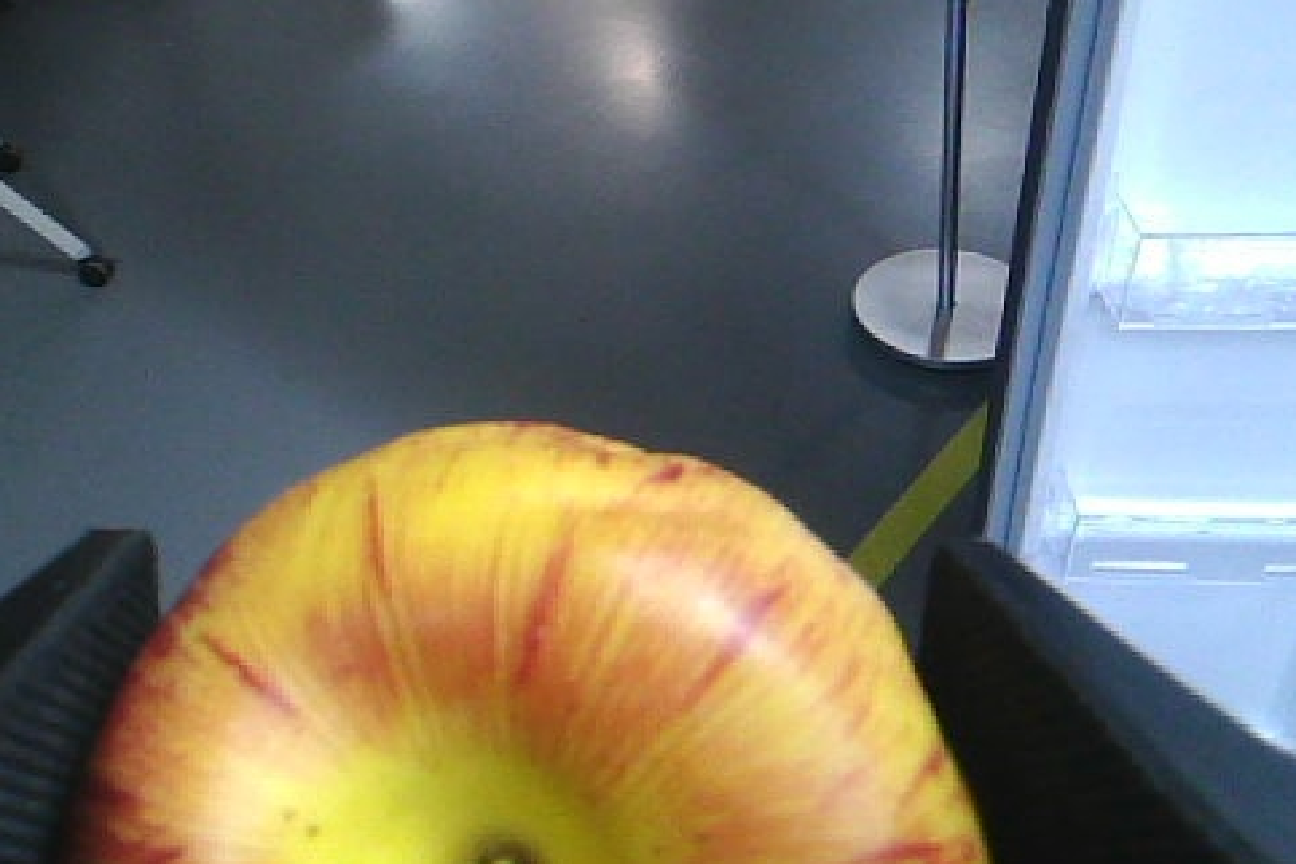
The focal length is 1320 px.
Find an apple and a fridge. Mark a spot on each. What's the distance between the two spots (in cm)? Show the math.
Apple: at (527, 707), depth ~ 9.1 cm
Fridge: at (1200, 457), depth ~ 107.4 cm
Offset in the image plane ~ 53.3 cm
Depth offset = 107.4 - 9.1 = 98.3 cm
Total distance = sqrt(offset in the image plane**2 + depth offset**2) = sqrt(53.3**2 + 98.3**2) = 111.8 cm
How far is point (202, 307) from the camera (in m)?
2.225
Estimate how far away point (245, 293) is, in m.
2.242
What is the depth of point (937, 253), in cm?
207.9
